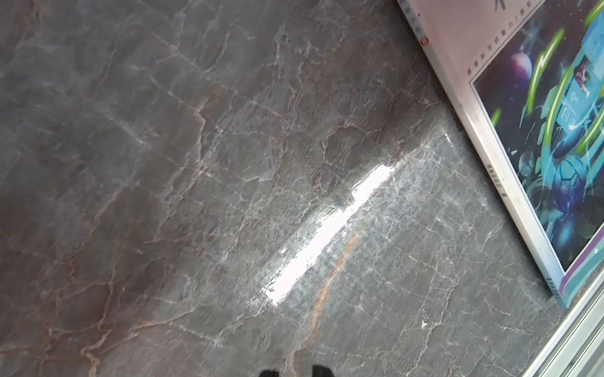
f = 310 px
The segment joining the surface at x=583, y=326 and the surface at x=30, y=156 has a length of 38cm.
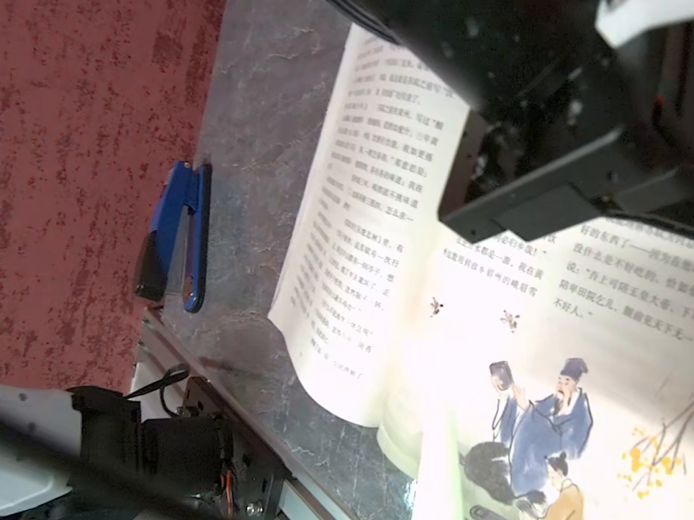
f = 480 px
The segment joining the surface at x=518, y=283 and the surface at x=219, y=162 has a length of 44cm.
